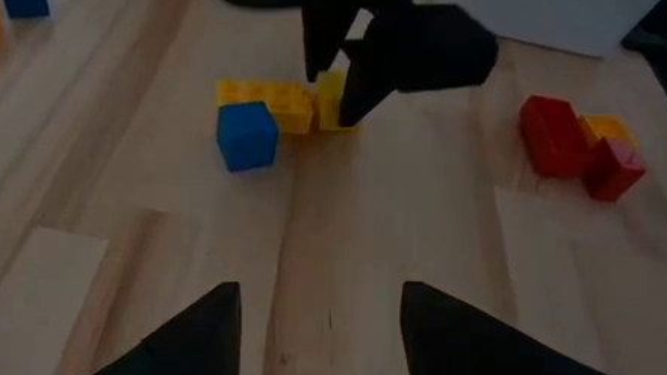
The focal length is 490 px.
- From the camera's own point of view, is the red block seen at (557, 147) toward its left or right?
= right
- Which way should I slide the crop box to centre the red block seen at (557, 147), right or left?
= right
